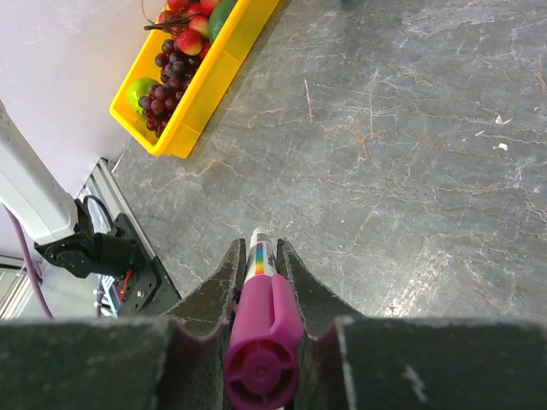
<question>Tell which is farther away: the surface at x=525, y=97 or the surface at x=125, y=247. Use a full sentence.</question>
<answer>Of the surface at x=525, y=97 and the surface at x=125, y=247, the one sitting further away is the surface at x=125, y=247.</answer>
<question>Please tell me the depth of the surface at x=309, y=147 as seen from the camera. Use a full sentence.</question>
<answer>The surface at x=309, y=147 sits 44.5 centimeters from the camera.</answer>
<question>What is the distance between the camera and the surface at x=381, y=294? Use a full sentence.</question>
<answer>The camera depth at the surface at x=381, y=294 is 34.0 centimeters.</answer>
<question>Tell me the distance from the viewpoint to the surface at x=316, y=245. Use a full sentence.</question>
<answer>The surface at x=316, y=245 appears at a camera distance of 39.8 centimeters.</answer>
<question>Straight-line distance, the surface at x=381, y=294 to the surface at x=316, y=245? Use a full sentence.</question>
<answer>The distance separating the surface at x=381, y=294 and the surface at x=316, y=245 is roughly 8.7 centimeters.</answer>
